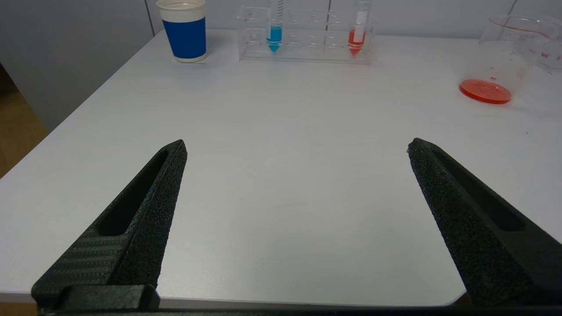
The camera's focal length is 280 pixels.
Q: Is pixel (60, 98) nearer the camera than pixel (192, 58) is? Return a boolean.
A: false
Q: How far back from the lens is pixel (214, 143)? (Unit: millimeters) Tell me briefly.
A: Around 336 mm.
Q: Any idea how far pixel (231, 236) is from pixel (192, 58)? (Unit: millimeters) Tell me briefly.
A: About 370 mm, straight-line.
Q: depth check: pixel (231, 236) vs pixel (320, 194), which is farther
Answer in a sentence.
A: I think pixel (320, 194).
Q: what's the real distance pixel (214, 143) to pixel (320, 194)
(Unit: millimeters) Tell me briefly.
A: About 140 mm apart.
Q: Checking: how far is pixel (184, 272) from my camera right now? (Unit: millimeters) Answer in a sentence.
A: It's about 220 mm away.
